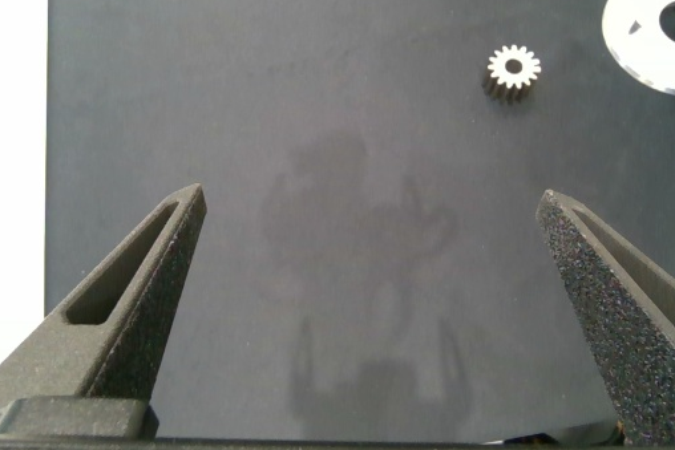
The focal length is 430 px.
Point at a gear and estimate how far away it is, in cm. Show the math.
Location: (514, 65)
Edges: (505, 99), (519, 48)
Size in pixels = √((519 − 505)² + (99 − 48)²) = 53 px
Actual size ≈ 4.4 cm
Distance from the camera = focal length × actual size ÷ size in pixels = 430 × 4.4 ÷ 53 = 35.7 cm
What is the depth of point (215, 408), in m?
0.34
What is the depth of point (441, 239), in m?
0.36
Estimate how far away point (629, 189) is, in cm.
35.5
